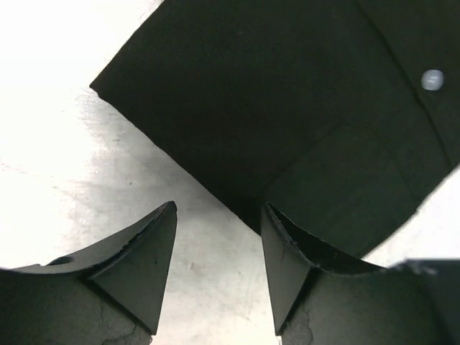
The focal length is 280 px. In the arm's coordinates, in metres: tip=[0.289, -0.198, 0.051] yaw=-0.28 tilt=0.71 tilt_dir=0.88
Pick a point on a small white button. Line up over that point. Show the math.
Small white button: pixel (433, 77)
Spot straight below the gripper: (203, 189)
Error right in the image ≈ 0.166 m
Error up in the image ≈ 0.073 m
Image right, in the arm's axes = (cos(yaw), sin(yaw)) = (cos(-0.28), sin(-0.28)) = (0.961, -0.276)
Image up, in the arm's axes = (-sin(yaw), cos(yaw)) = (0.276, 0.961)
Move = error right × image right + error up × image up = 0.166 × (0.961, -0.276) + 0.073 × (0.276, 0.961) = (0.180, 0.024) m
Goal = tip + move = (0.289, -0.198) + (0.180, 0.024) = (0.469, -0.174) m
Distance to move = √(0.180² + 0.024²) = 0.182 m
Already lined up (within 0.02 m)? 0.182 ≥ 0.02, so no
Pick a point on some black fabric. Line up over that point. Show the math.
Black fabric: pixel (249, 90)
Spot straight below the gripper: (203, 189)
Error right in the image ≈ 0.027 m
Error up in the image ≈ 0.061 m
Image right, in the arm's axes = (cos(yaw), sin(yaw)) = (cos(-0.28), sin(-0.28)) = (0.961, -0.276)
Image up, in the arm's axes = (-sin(yaw), cos(yaw)) = (0.276, 0.961)
Move = error right × image right + error up × image up = 0.027 × (0.961, -0.276) + 0.061 × (0.276, 0.961) = (0.043, 0.051) m
Goal = tip + move = (0.289, -0.198) + (0.043, 0.051) = (0.332, -0.147) m
Distance to move = √(0.043² + 0.051²) = 0.067 m
Already lined up (within 0.02 m)? 0.067 ≥ 0.02, so no
